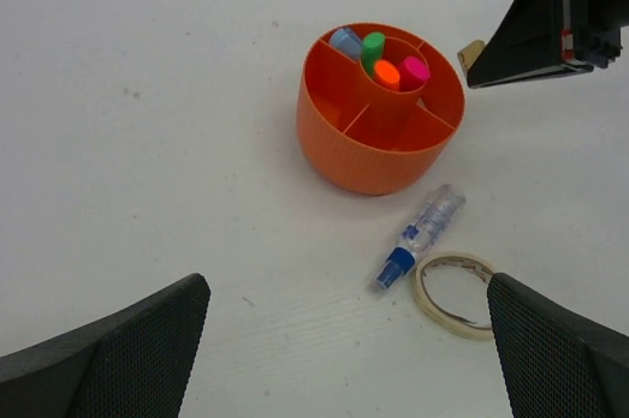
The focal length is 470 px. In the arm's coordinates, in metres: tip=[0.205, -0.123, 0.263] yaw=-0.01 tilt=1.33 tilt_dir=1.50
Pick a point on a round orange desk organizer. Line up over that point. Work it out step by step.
Round orange desk organizer: at (373, 156)
Going straight down, the gripper lands at: (282, 404)
Offset right in the image ≈ 0.054 m
Offset up in the image ≈ 0.185 m
Image right, in the arm's axes = (cos(yaw), sin(yaw)) = (cos(-0.01), sin(-0.01)) = (1.000, -0.010)
Image up, in the arm's axes = (-sin(yaw), cos(yaw)) = (0.010, 1.000)
Move = offset right × image right + offset up × image up = 0.054 × (1.000, -0.010) + 0.185 × (0.010, 1.000) = (0.056, 0.184) m
Goal = tip + move = (0.205, -0.123) + (0.056, 0.184) = (0.261, 0.061) m
Length of the move = √(0.056² + 0.184²) = 0.192 m
Already lined up (within 0.02 m)? 0.192 ≥ 0.02, so no
